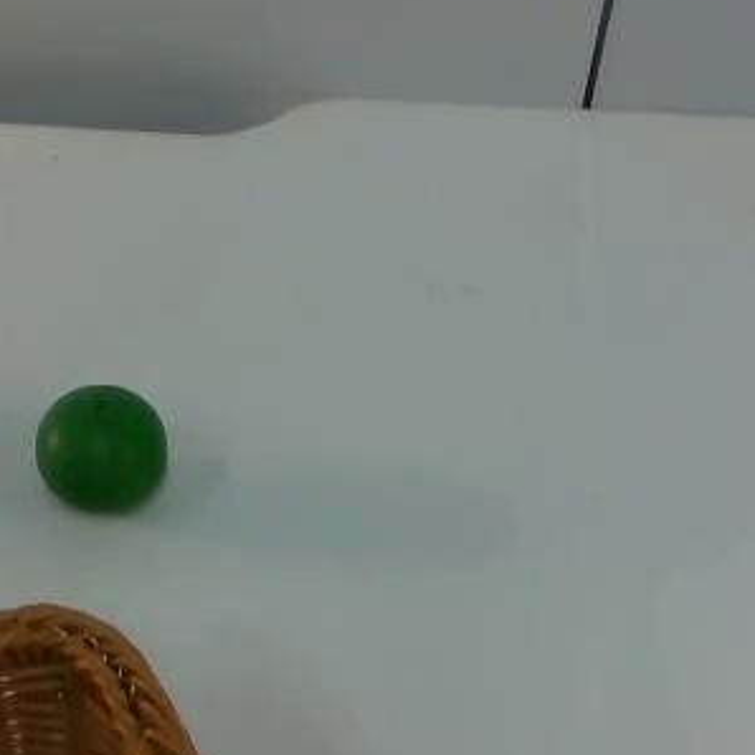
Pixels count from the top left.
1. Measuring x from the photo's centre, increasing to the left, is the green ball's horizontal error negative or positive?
Positive
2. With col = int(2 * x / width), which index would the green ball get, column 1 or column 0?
Column 0
